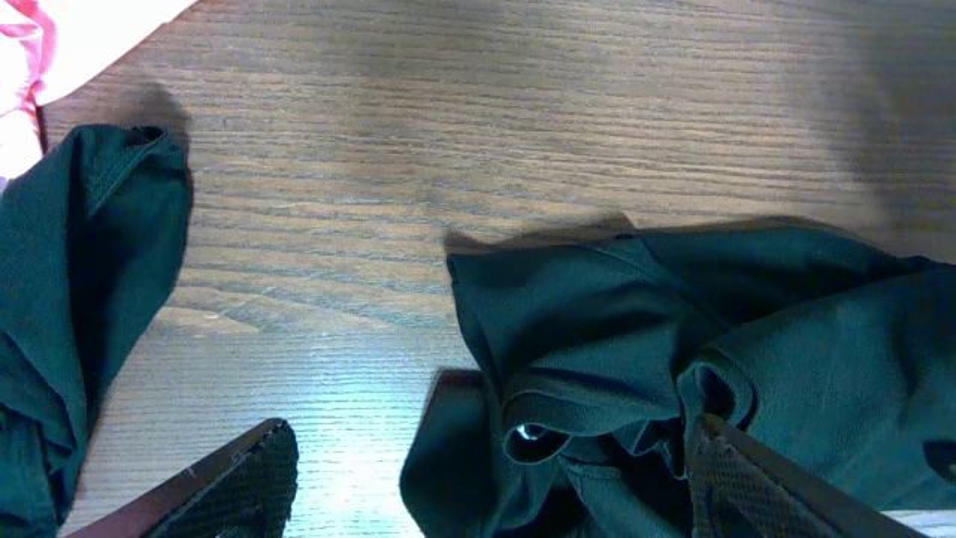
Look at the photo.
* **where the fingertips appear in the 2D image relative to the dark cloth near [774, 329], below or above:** below
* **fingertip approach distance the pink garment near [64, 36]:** 0.193 m
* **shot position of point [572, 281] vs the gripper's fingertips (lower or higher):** higher
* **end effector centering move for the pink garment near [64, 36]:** 0.206 m to the left, then 0.071 m up
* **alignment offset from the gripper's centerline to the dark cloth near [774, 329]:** 0.151 m to the right, then 0.065 m down
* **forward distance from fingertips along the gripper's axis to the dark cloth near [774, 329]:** 0.139 m
